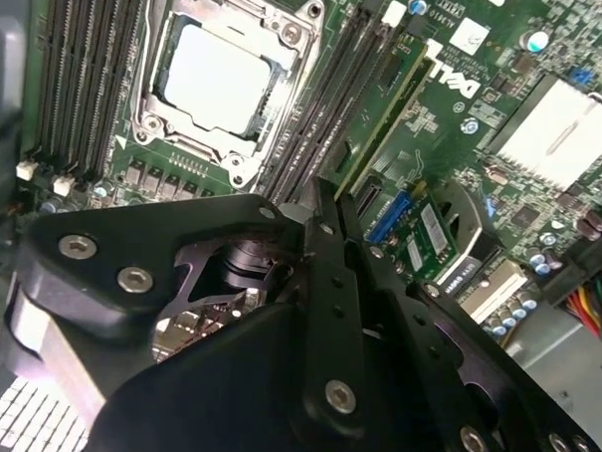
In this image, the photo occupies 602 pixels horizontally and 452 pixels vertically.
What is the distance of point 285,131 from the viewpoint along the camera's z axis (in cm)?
20.2

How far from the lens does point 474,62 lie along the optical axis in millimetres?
180

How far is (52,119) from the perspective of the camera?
0.21 m

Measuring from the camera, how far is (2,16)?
0.559 feet

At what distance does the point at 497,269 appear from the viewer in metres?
0.24

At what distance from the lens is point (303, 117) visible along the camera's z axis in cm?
19.8

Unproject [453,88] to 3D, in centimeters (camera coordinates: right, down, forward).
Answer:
(7.3, -6.6, 18.7)

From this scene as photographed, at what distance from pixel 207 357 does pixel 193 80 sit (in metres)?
0.15

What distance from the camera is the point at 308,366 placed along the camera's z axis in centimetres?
6.6

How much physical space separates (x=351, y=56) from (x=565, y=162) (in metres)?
0.12

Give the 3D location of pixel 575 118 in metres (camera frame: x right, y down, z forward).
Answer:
(0.126, -0.049, 0.179)

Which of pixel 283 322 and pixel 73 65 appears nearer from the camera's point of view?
pixel 283 322

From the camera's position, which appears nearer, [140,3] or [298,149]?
[140,3]

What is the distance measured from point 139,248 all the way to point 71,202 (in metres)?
0.19

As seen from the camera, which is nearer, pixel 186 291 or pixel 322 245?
pixel 186 291

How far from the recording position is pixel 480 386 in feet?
0.32

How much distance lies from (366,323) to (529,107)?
5.65 inches

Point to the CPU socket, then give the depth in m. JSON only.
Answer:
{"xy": [221, 83], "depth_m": 0.185}
